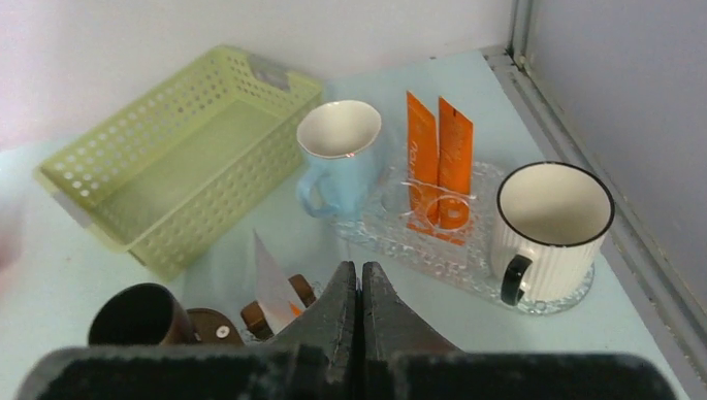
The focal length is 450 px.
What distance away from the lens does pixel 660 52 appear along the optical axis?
417mm

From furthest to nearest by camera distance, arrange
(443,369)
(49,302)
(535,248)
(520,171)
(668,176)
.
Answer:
1. (49,302)
2. (668,176)
3. (520,171)
4. (535,248)
5. (443,369)

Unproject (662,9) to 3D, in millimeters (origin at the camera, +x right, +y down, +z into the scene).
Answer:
(283, -174, 407)

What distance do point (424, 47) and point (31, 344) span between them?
24.83 inches

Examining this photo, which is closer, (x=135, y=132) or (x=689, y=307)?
(x=689, y=307)

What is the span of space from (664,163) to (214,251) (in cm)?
48.1

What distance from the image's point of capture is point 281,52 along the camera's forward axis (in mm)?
661

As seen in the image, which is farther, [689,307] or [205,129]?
[205,129]

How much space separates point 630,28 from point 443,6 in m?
0.27

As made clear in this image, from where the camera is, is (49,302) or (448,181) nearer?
(448,181)

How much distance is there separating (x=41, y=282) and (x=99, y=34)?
332mm

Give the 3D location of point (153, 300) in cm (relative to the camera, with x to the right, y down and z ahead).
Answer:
(-15.8, 8.0, 34.9)

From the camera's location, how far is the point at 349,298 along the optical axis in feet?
0.35

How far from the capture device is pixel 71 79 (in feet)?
2.11

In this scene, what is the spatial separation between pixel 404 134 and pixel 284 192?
17.1 cm

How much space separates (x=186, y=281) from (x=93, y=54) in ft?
1.22

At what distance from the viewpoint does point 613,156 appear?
518 millimetres

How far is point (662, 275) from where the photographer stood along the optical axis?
0.44 metres

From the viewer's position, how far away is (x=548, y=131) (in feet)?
1.88

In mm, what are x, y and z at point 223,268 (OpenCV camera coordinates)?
(-141, 75, 480)

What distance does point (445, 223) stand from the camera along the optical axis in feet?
1.43

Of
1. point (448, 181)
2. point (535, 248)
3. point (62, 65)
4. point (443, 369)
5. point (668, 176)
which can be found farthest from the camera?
point (62, 65)

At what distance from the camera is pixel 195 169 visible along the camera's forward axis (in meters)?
0.59
